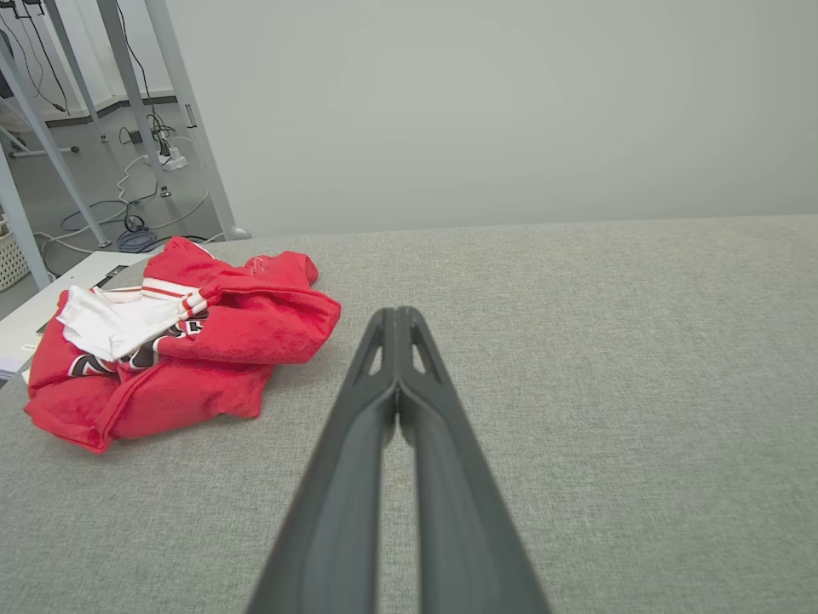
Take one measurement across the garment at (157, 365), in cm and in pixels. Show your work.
Physical size ≈ 20.9 cm
Edge pixels: (56, 434), (311, 262)
Size in the image = √((311 − 56)² + (434 − 262)²) = 308 px
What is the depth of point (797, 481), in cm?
20.7
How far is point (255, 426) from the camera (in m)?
0.26
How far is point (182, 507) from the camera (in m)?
0.23
